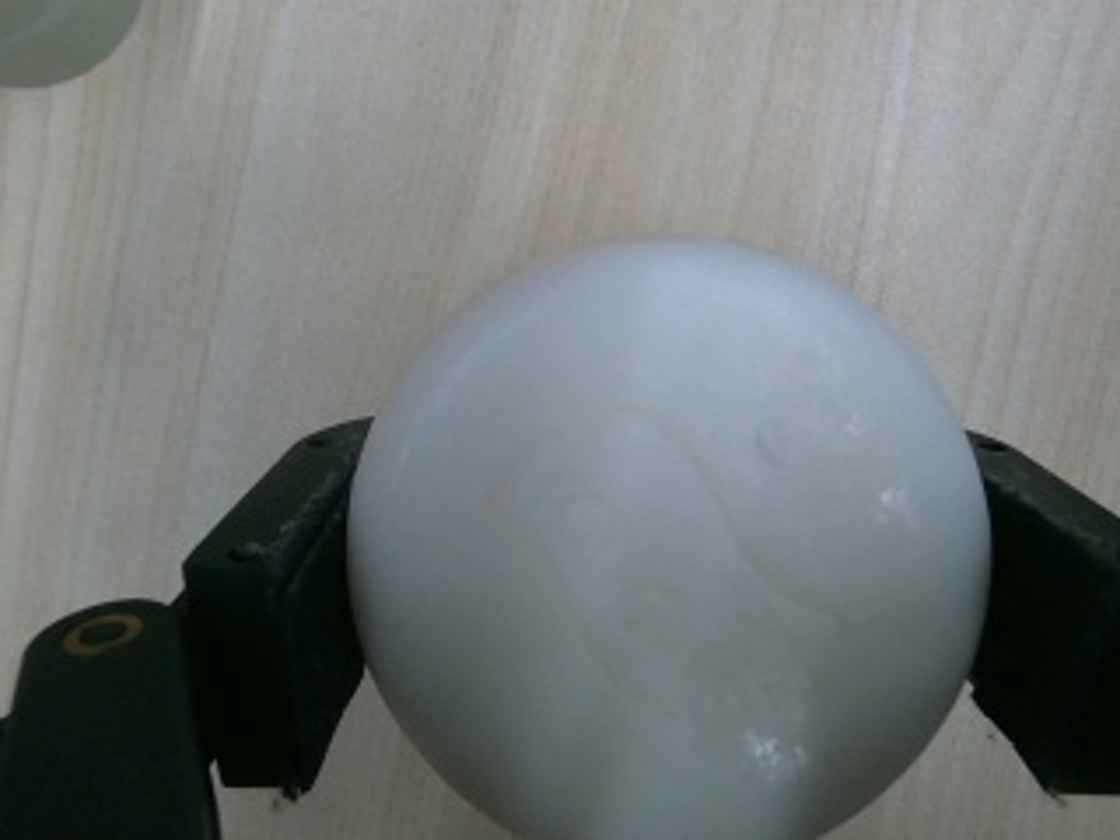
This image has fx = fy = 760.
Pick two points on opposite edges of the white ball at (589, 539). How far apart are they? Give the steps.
Real size ≈ 6.2 cm
Edge pixels: (351, 539), (988, 539)
Apparent size = 988 − 351 = 637 px
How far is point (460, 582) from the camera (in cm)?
7.0
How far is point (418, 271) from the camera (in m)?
0.127
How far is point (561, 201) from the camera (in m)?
0.126
